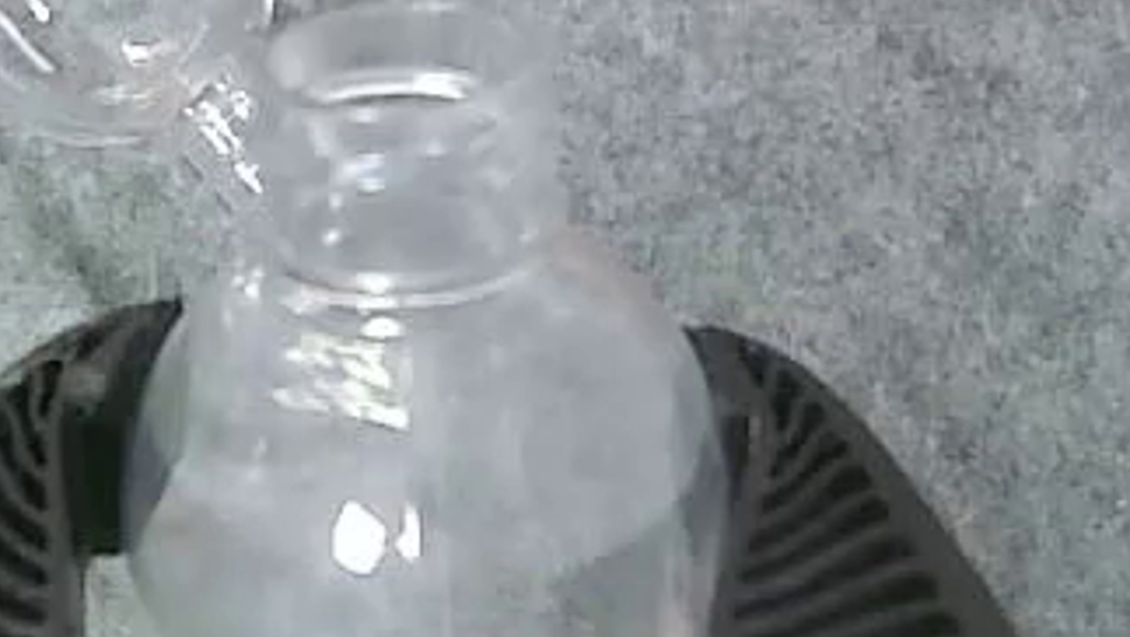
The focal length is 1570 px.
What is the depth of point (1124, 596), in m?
0.214
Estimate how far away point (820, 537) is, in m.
0.101
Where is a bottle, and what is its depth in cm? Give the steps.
Position in the image: (425, 477)
Endpoints: (127, 476), (722, 476)
Apparent size = 722 - 127 = 595 px
Physical size ≈ 4.4 cm
Distance from the camera = focal length · physical size / apparent size = 1570 · 4.4 / 595 = 11.6 cm
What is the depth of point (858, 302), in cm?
21.5
